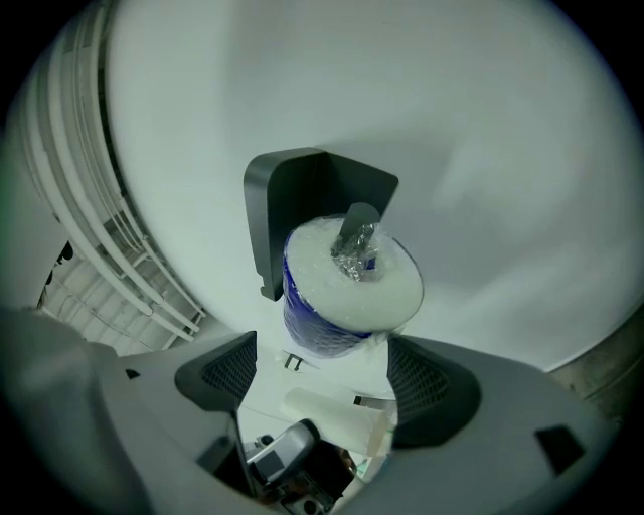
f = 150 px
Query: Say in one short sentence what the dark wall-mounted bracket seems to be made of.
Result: It seems to be made of dark plastic or painted metal.
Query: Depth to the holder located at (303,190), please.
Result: Maybe 0.133 meters.
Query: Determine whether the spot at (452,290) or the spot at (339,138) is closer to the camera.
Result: The spot at (339,138) sits closer.
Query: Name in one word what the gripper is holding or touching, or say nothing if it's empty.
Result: Nothing
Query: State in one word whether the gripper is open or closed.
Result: Open
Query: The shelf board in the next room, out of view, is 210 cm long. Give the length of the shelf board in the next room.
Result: 210 cm
